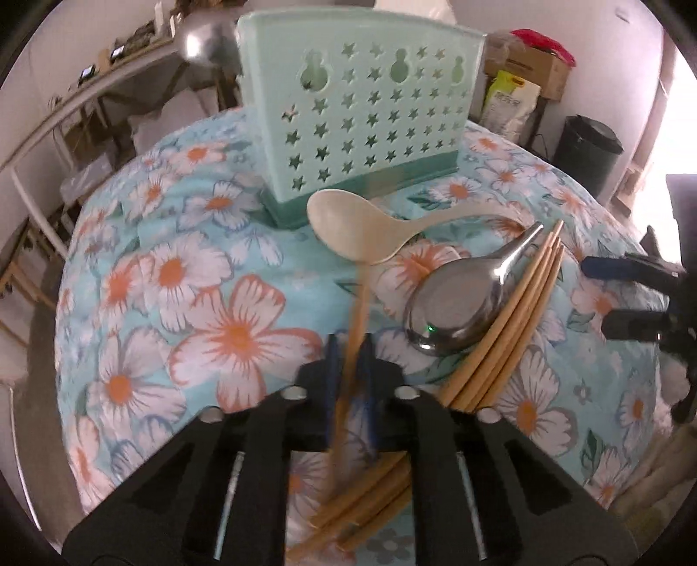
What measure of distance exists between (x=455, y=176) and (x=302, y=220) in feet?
0.479

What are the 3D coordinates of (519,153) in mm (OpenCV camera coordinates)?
(211, -153, 257)

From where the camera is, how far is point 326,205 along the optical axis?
148 mm

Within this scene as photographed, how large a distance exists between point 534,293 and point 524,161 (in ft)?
0.670

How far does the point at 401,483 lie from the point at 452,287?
101mm

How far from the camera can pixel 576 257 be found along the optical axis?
0.545ft

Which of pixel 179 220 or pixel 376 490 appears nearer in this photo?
pixel 376 490

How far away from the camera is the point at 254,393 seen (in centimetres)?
10.6

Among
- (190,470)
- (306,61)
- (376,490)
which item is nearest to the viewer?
(190,470)

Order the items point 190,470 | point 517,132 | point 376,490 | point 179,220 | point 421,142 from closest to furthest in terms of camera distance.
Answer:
point 190,470
point 376,490
point 179,220
point 421,142
point 517,132

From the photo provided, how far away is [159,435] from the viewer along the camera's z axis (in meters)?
0.086

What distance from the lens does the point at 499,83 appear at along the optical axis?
3.380ft

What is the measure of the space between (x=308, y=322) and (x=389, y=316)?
0.041 metres

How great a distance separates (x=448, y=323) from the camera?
0.422ft

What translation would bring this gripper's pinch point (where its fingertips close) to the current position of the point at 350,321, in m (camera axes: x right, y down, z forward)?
(0.000, -0.013, 0.000)

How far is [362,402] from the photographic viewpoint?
0.108m

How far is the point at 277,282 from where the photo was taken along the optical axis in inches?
5.45

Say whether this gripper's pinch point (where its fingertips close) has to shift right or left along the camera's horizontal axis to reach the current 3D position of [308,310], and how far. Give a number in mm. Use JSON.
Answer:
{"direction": "left", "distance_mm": 20}

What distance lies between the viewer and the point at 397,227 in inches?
6.52

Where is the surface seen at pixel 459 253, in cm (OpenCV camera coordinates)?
(6.9, -1.5, 15.9)

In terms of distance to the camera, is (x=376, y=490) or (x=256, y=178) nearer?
(x=376, y=490)

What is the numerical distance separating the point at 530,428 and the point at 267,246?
0.573ft

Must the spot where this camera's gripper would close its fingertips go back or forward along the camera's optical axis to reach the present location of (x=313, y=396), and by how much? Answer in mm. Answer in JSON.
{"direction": "back", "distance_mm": 52}

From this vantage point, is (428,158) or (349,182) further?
(428,158)

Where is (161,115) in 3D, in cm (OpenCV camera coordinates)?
(-93.2, -79.9, 88.9)

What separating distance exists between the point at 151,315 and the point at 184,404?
53 mm

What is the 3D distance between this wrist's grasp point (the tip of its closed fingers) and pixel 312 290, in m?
0.034
